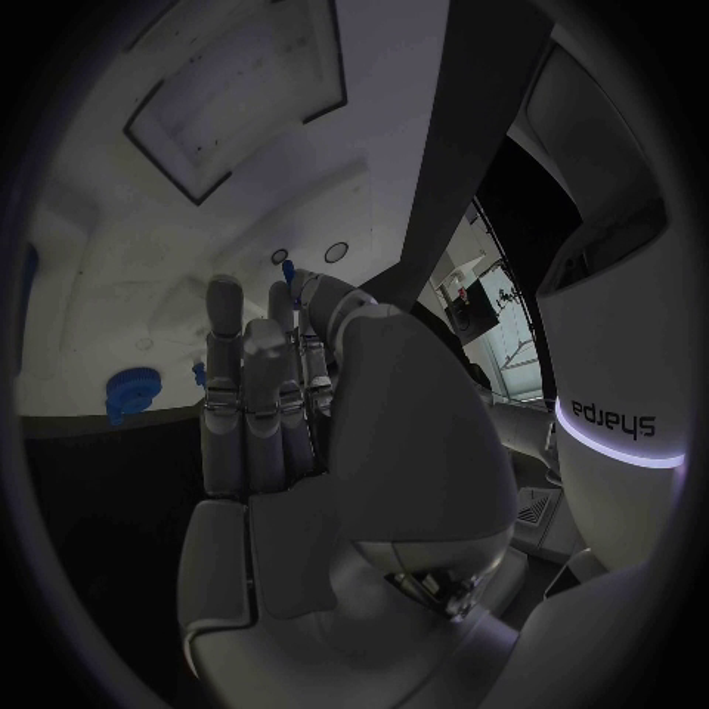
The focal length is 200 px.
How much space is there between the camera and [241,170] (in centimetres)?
7.0

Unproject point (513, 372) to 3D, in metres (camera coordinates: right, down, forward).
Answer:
(3.342, 0.313, 3.239)

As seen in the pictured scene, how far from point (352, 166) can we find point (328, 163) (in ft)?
0.05

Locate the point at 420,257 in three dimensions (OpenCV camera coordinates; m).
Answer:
(0.112, -0.122, 0.289)

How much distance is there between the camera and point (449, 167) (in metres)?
0.13

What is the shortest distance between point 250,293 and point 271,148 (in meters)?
0.10

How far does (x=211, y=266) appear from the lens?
4.13 inches

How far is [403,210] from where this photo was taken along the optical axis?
0.530 ft

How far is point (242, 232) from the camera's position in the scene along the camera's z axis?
10.0 centimetres

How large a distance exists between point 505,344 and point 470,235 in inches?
105.86

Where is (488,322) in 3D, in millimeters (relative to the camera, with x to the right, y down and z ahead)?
(1243, -223, 1521)

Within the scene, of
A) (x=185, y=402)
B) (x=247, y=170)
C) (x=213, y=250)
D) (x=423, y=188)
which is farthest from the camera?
(x=185, y=402)

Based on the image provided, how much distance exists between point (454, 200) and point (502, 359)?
4.31 m

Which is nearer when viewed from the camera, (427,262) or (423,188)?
(423,188)

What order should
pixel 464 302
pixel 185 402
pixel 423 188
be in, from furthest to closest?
pixel 464 302 → pixel 185 402 → pixel 423 188

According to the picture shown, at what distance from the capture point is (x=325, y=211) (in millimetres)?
117

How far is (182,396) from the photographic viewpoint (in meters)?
0.23

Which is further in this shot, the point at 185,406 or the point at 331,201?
the point at 185,406

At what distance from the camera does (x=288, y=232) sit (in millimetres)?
116

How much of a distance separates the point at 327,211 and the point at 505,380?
4.72 meters

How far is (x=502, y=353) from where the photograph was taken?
128.15 inches

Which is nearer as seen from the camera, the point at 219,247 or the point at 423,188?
the point at 219,247

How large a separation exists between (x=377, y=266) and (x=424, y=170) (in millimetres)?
117
